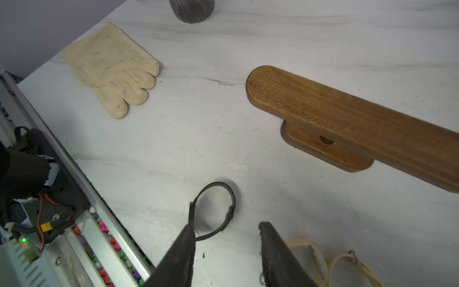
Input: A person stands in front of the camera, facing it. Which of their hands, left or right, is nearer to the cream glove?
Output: right
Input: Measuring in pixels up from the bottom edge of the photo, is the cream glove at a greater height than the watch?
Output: yes
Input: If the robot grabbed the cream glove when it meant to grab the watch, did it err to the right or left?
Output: left
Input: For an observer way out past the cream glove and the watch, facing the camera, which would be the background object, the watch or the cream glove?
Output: the watch
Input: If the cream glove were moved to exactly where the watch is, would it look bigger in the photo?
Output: yes
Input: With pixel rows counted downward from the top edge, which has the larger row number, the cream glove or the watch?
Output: the watch
